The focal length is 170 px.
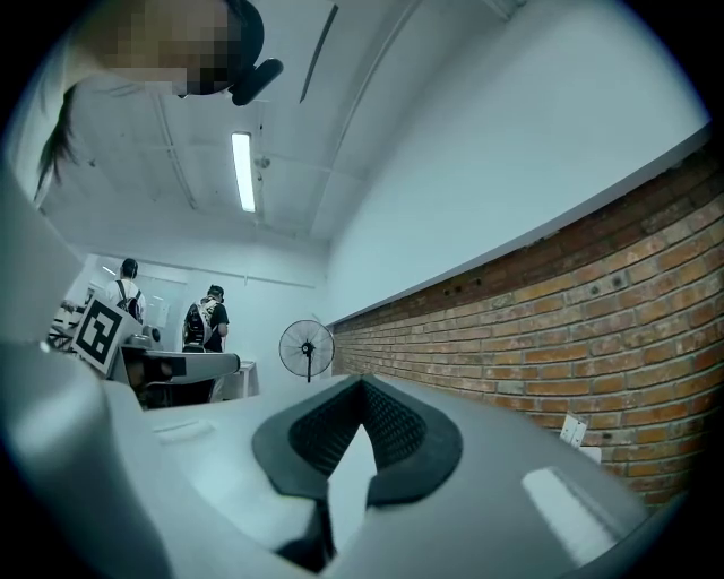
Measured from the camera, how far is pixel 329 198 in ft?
8.403

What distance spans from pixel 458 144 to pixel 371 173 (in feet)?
4.780

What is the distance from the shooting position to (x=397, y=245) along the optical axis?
1.242 m

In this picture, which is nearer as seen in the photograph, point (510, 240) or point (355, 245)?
point (510, 240)

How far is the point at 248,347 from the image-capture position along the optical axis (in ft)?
8.240

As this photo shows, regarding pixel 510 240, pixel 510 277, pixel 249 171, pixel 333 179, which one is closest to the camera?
pixel 510 240

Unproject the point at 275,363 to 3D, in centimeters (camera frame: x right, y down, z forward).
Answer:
(-145.3, 131.2, 262.9)

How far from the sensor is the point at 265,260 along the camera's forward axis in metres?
3.066

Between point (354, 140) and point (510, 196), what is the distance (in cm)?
194.8

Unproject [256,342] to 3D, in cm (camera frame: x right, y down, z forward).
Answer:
(-177.6, 93.9, 259.9)

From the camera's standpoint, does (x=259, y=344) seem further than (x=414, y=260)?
Yes

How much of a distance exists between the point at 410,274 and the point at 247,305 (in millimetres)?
2868

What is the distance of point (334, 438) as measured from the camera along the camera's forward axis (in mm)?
74

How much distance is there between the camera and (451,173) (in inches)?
31.66

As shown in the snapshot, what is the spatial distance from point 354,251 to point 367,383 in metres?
2.071

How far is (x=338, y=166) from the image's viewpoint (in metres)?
2.038

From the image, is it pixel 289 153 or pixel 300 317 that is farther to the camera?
pixel 300 317

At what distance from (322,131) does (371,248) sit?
160.0cm

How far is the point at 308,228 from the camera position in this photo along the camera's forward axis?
3442mm

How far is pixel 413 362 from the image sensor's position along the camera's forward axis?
109.1 centimetres

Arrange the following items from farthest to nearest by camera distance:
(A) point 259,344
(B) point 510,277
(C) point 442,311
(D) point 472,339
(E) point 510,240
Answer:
(A) point 259,344, (C) point 442,311, (D) point 472,339, (B) point 510,277, (E) point 510,240

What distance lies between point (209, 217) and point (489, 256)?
4.409 meters

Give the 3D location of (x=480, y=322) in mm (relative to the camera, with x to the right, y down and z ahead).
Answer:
(576, 171, 717)
